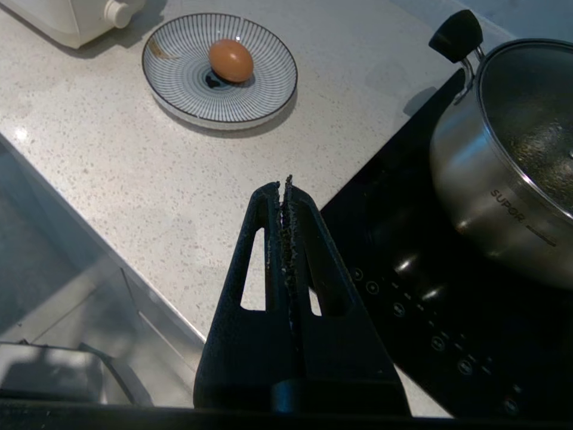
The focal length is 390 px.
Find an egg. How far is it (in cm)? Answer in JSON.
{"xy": [230, 61], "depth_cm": 43.7}
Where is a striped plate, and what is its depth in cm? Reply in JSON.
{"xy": [175, 83], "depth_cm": 44.9}
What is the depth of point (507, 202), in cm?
31.4
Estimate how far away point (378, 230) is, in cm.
38.6
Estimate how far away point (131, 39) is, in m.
0.485
